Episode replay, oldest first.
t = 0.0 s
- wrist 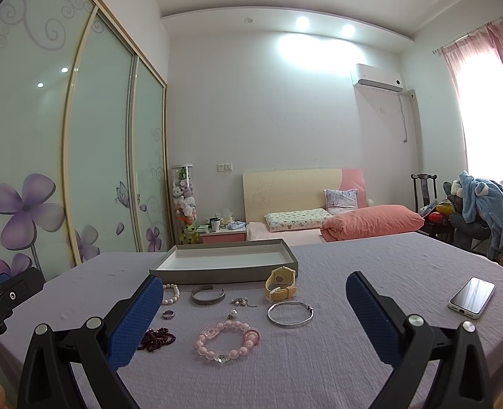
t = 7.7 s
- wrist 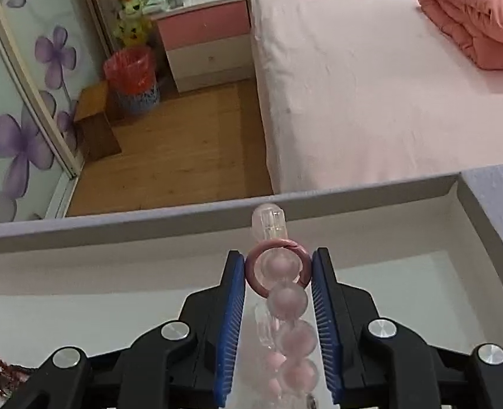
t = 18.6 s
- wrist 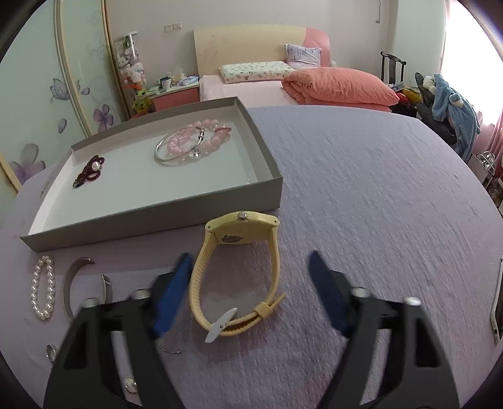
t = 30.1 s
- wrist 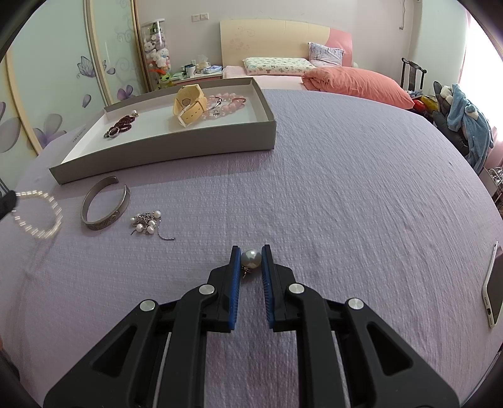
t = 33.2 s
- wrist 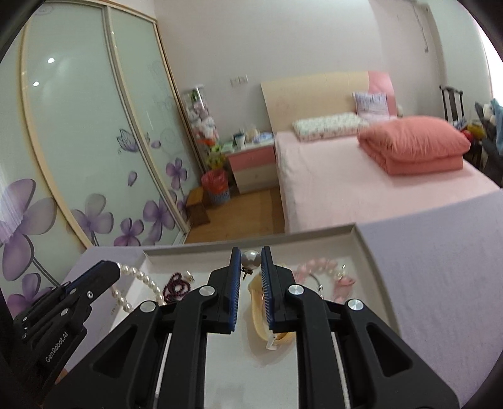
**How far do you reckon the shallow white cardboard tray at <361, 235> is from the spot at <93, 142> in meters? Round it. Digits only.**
1.3

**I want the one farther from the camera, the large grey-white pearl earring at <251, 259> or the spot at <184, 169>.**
spot at <184, 169>

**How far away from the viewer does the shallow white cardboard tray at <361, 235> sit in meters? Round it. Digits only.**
0.2

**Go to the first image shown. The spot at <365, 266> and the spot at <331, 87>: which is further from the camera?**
spot at <331, 87>

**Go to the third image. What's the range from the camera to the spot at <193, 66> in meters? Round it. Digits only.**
1.6

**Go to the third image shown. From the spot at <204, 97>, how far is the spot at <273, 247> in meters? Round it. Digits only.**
1.4

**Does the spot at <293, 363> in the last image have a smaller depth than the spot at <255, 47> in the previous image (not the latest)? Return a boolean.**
True

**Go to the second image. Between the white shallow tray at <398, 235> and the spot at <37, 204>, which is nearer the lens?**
white shallow tray at <398, 235>

